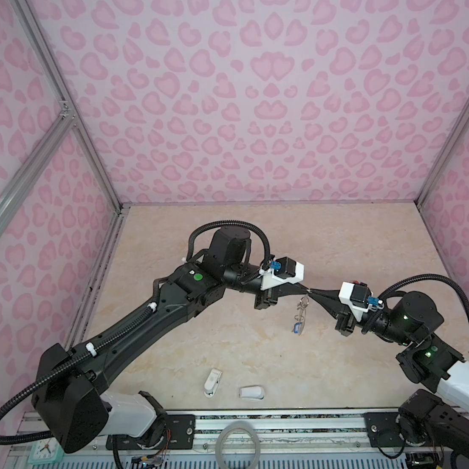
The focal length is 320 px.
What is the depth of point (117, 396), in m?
0.552
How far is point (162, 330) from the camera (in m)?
0.499
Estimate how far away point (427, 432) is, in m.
0.634
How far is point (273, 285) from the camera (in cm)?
58.5
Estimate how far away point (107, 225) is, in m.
1.218
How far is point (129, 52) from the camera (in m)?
0.849
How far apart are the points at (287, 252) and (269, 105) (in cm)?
47.8
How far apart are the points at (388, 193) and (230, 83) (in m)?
0.724
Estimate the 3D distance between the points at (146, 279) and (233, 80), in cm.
66.2
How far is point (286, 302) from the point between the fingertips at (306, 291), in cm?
5.1
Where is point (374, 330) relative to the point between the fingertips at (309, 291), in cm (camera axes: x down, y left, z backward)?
6.4, -11.5, 5.3
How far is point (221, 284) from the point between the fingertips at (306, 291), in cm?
19.4
